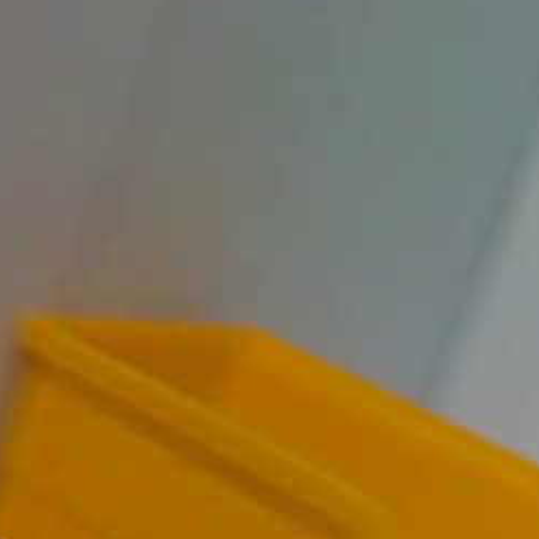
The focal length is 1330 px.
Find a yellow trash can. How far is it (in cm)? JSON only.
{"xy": [188, 459], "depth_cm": 46.8}
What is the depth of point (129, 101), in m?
0.53
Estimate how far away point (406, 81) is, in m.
0.72
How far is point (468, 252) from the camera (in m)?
0.86
